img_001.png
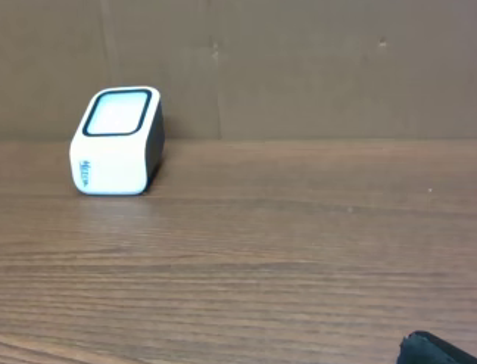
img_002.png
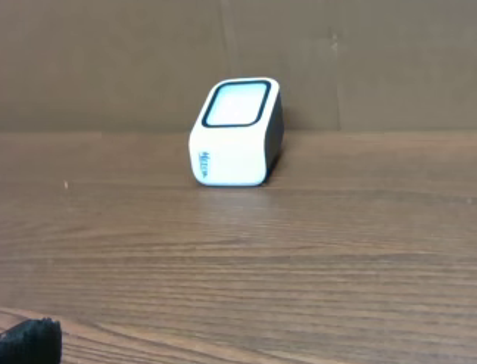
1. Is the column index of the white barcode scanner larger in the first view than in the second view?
No.
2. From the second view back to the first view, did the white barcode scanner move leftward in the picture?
Yes.
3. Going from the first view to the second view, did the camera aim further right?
No.
